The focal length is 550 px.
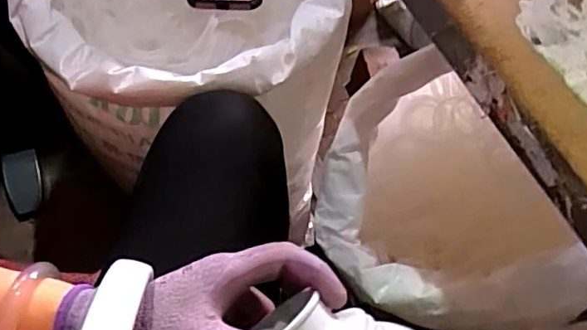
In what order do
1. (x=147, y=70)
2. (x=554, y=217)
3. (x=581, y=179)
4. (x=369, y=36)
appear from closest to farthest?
1. (x=581, y=179)
2. (x=147, y=70)
3. (x=554, y=217)
4. (x=369, y=36)

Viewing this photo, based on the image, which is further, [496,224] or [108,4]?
[496,224]

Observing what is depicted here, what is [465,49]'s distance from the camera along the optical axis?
1.602ft

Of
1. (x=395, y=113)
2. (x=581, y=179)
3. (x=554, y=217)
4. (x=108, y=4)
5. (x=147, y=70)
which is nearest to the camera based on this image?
(x=581, y=179)

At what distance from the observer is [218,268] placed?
0.333 metres

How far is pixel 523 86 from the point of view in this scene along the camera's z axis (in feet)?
1.472

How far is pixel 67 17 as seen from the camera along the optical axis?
590 mm

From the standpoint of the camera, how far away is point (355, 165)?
28.17 inches

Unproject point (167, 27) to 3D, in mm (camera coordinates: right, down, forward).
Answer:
(-144, -156, 609)

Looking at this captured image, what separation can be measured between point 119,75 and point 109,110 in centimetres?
6.1

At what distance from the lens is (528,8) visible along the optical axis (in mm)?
491

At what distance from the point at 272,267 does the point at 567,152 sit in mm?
246

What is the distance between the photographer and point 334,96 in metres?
1.212

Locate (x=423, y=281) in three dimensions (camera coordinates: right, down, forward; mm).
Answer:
(147, 134, 672)

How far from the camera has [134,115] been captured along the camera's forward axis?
1.860 feet

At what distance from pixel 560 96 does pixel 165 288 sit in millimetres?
327

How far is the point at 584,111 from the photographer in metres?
0.444

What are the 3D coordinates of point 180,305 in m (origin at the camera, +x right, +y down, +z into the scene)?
(-0.066, 0.081, 0.320)

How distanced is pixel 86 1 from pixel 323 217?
39.5 centimetres

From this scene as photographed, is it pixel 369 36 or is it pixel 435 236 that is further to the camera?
pixel 369 36

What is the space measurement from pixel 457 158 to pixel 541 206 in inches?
4.55

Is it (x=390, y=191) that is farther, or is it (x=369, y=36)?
(x=369, y=36)

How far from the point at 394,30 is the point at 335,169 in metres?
0.686
